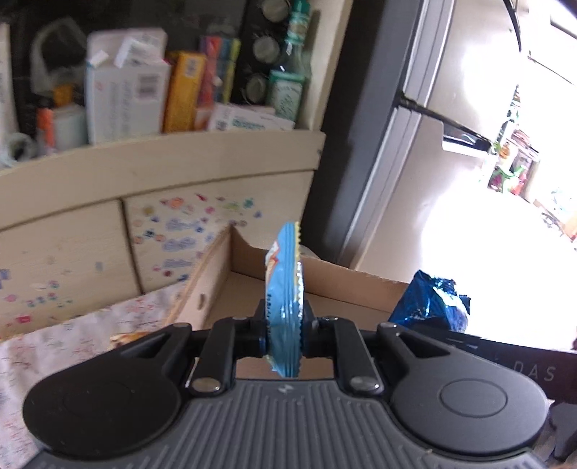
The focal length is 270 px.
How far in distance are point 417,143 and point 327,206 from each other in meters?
0.217

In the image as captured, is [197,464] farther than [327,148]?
No

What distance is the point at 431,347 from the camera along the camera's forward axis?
0.238 ft

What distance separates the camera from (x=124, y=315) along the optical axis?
0.296 m

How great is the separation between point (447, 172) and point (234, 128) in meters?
0.400

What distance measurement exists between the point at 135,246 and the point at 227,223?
126mm

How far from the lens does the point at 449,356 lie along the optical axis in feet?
0.209

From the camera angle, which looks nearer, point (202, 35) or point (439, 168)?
point (202, 35)

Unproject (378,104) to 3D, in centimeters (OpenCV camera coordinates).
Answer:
(14.4, -21.1, 35.4)

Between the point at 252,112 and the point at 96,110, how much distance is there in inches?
7.01

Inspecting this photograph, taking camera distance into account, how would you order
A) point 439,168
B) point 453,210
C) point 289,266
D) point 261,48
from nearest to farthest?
point 289,266
point 261,48
point 439,168
point 453,210

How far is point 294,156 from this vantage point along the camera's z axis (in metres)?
0.352

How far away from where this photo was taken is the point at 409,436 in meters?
0.041

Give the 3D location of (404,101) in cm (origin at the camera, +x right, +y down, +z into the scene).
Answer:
(17.0, -20.0, 31.7)

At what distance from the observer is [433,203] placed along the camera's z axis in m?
0.476

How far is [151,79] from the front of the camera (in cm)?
18.8

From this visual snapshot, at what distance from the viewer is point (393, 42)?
0.953 ft

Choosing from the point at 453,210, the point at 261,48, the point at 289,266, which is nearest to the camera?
the point at 289,266

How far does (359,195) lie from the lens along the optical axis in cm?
43.9

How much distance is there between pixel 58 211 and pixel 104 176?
6.4cm

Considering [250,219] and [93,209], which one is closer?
[93,209]

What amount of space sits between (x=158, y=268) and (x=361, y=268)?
1.093 ft

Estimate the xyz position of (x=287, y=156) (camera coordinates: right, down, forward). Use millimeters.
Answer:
(3, -114, 345)
